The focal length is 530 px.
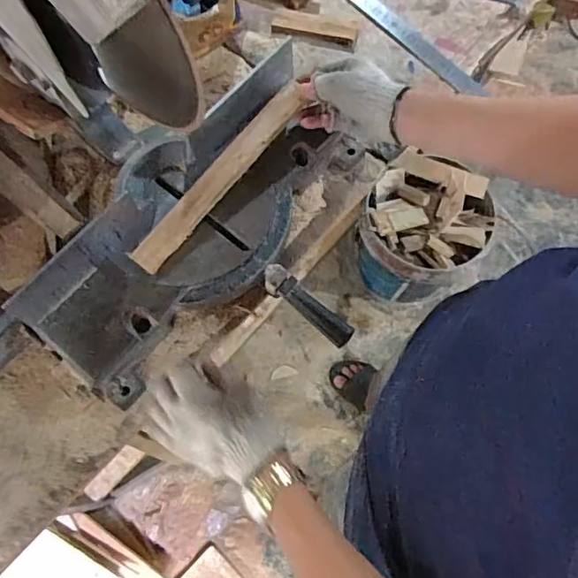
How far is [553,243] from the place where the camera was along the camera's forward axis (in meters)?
1.401

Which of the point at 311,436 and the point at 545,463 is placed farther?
the point at 311,436

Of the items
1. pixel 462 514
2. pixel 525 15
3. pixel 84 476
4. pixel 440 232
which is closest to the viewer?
pixel 462 514

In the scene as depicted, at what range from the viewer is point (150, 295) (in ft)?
1.942

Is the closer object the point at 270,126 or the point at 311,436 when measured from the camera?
the point at 270,126

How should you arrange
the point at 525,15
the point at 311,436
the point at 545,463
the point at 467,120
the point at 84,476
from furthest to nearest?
the point at 311,436 > the point at 525,15 > the point at 84,476 > the point at 467,120 > the point at 545,463

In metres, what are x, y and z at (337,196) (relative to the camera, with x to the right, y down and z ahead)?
(0.063, -0.120, 0.694)

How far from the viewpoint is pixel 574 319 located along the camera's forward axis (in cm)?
30.5

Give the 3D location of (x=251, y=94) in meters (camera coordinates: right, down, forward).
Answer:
(-0.044, -0.227, 0.623)

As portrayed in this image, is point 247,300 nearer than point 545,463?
No

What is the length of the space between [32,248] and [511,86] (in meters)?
1.409

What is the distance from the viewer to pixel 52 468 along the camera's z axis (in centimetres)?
58.6

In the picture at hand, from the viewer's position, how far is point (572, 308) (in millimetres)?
314

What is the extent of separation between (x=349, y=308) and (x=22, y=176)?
94.8 cm

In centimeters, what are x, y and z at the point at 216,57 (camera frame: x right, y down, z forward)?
(-10.3, -32.6, 75.6)

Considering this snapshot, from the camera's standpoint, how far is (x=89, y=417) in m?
0.607

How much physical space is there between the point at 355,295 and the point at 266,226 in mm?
805

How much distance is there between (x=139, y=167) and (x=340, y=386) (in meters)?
0.841

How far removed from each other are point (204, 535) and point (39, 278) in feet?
2.904

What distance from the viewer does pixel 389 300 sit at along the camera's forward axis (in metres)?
1.379

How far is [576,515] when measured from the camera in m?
0.261

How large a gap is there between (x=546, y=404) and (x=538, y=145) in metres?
0.264

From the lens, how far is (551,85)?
5.054ft
